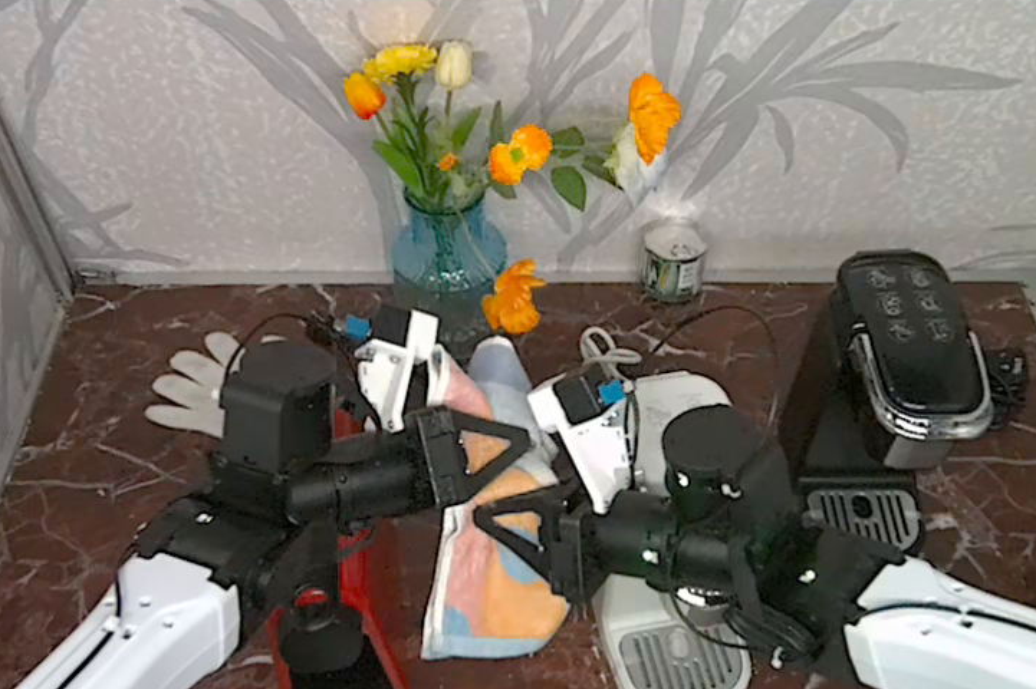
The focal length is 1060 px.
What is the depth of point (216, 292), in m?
1.250
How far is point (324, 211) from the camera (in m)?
1.204
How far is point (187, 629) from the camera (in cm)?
54.4
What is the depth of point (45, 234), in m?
1.197
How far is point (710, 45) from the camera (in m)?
1.051
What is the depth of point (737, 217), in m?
1.220
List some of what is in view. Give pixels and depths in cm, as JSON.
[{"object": "blue glass vase with flowers", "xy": [447, 249], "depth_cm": 106.8}, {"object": "small green can", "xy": [674, 259], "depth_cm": 118.0}]
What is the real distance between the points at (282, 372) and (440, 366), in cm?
14.2
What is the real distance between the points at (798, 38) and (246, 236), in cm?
64.5
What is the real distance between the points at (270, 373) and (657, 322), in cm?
65.1
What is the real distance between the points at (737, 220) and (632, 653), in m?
0.540
